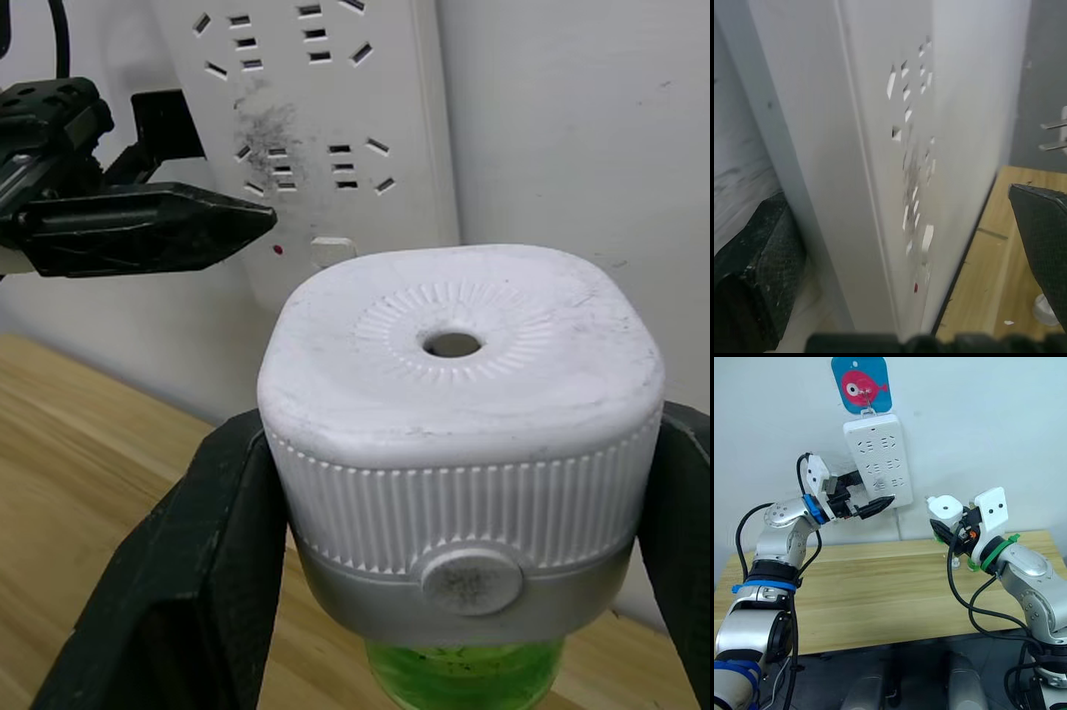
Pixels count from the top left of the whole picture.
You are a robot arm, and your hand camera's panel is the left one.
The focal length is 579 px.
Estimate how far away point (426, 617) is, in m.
0.079
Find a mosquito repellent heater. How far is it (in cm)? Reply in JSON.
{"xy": [457, 398], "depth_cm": 7.1}
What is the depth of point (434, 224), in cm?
20.2
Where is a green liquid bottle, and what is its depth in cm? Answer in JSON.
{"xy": [465, 675], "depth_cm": 8.9}
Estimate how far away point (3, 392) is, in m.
0.507
